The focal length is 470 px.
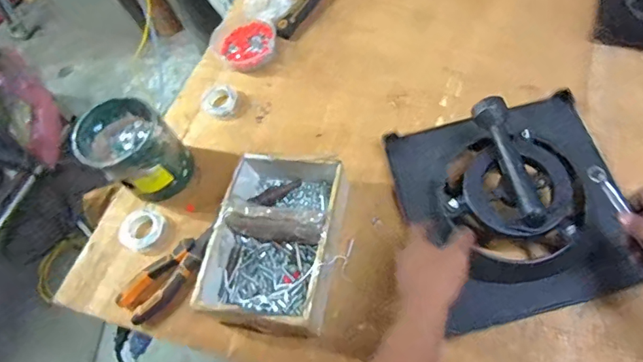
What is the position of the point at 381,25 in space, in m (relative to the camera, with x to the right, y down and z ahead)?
(0.114, -0.290, 0.851)

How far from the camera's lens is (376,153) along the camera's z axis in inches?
28.06

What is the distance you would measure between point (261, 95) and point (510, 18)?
0.456m

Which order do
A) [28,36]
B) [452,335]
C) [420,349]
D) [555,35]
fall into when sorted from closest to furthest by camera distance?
1. [420,349]
2. [452,335]
3. [555,35]
4. [28,36]

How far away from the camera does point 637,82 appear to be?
678 mm

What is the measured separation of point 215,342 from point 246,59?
44.9 cm

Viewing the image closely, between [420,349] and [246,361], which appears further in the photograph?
[246,361]

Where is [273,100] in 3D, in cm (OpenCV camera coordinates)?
(-7.6, -13.6, 80.2)

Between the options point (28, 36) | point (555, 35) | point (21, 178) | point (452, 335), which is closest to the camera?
point (452, 335)

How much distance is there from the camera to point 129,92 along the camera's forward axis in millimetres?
1913

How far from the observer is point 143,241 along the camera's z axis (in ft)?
2.366

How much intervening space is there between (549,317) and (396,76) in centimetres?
44.1

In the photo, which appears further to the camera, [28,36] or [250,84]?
[28,36]

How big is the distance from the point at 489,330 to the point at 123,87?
1780mm

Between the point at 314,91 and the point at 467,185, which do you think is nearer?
the point at 467,185

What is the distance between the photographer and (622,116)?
2.164ft

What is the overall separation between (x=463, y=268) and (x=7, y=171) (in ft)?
4.937

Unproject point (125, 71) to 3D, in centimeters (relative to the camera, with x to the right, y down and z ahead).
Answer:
(-77.8, -44.6, 200.5)

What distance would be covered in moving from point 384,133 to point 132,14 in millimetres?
1509

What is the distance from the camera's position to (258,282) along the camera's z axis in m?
0.646

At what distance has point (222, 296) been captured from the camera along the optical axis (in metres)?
0.635

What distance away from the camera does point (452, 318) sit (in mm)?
580

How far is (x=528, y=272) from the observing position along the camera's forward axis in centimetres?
57.1
